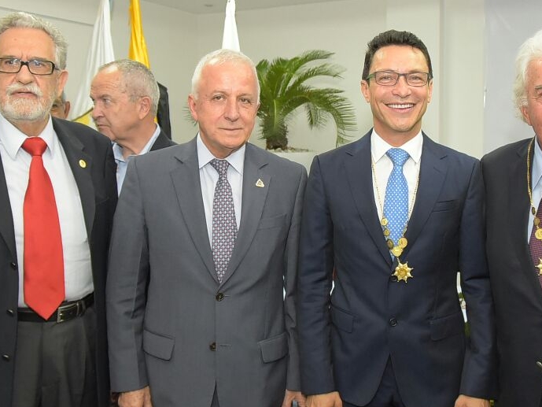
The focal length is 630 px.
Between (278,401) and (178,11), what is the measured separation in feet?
21.4

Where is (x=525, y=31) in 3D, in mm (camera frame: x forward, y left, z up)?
(6180, -2571, 1739)

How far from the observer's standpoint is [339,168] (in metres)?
2.06

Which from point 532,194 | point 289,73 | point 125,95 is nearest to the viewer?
point 532,194

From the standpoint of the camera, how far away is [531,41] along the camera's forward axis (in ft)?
6.15

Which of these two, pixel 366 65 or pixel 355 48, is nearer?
pixel 366 65

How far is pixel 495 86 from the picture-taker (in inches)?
252

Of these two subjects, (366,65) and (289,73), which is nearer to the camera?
(366,65)

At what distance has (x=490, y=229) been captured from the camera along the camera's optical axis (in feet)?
6.34

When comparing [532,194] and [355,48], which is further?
[355,48]

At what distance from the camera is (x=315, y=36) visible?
7298 mm

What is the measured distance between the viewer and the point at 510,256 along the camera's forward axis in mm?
1834

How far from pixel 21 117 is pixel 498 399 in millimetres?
1776

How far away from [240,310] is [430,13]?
5297mm

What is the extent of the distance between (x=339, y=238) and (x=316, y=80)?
18.0 ft

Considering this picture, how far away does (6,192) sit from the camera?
80.1 inches

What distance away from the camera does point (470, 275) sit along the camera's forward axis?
78.1 inches

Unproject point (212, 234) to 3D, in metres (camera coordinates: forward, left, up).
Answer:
(2.01, 0.18, -0.10)

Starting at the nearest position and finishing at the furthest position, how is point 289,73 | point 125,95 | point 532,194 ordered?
1. point 532,194
2. point 125,95
3. point 289,73

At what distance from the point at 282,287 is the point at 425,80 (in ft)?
2.71

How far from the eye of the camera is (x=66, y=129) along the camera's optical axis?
2.29 metres

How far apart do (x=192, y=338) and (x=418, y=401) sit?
727 mm

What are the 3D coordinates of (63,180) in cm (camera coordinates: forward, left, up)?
(217, 70, 8)
